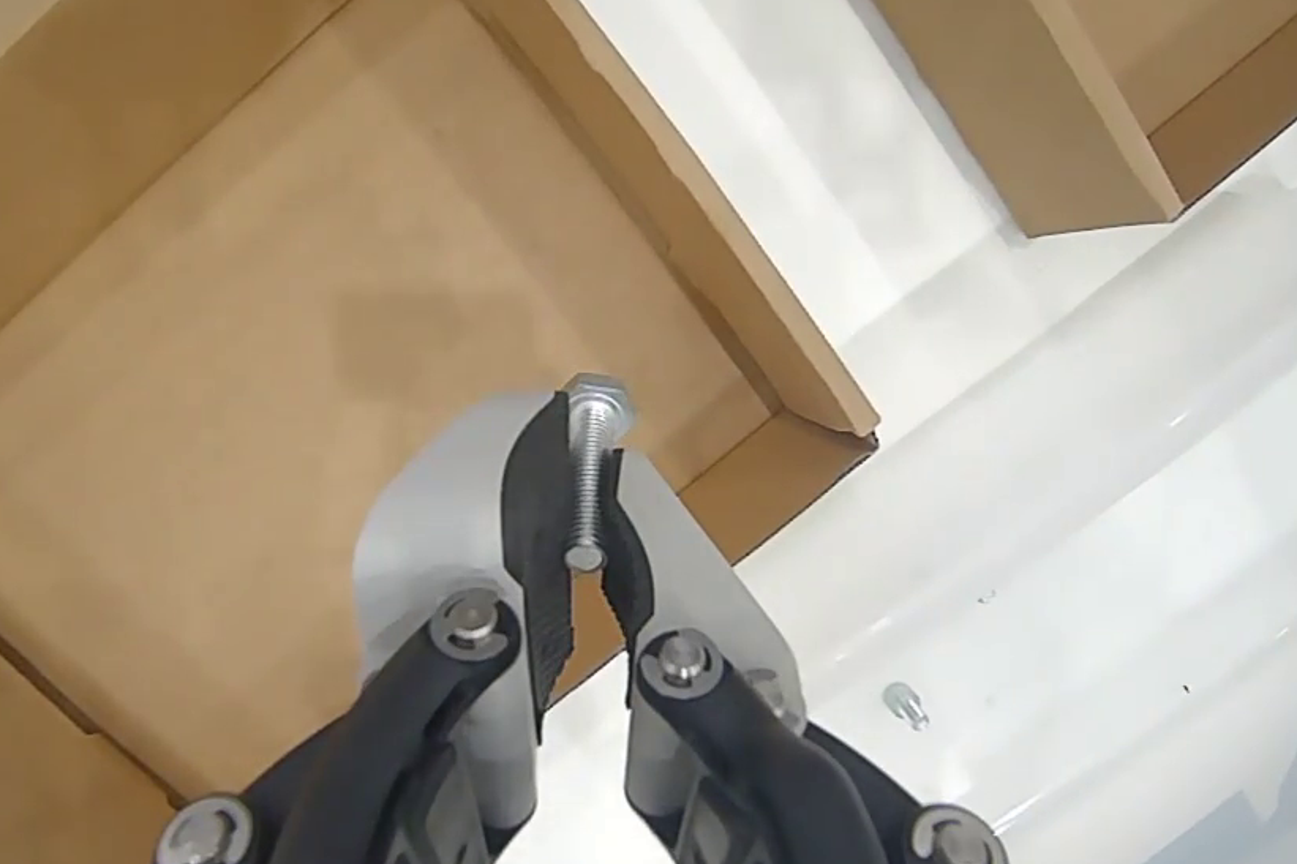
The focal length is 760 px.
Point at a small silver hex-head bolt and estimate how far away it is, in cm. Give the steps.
Pixel: (601, 397)
Edges: (597, 571), (599, 375)
Apparent size = sqrt((599 - 597)^2 + (571 - 375)^2) = 196 px
Physical size: about 3.6 cm
Depth = focal length * physical size / apparent size = 760 * 3.6 / 196 = 14.0 cm
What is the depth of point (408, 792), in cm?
7.3
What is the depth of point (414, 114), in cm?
25.3
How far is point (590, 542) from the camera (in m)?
0.126
